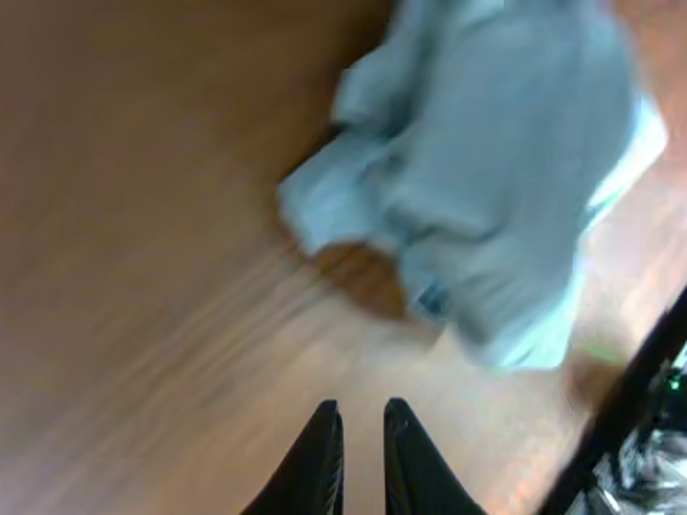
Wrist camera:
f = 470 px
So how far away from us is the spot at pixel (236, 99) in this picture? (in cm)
17.4 cm
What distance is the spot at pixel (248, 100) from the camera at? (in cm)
17.7 cm
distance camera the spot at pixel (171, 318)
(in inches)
6.9 in
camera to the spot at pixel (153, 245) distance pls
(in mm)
168 mm
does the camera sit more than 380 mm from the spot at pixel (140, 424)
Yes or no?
No
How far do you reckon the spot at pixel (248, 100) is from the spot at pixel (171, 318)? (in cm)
8.6 cm
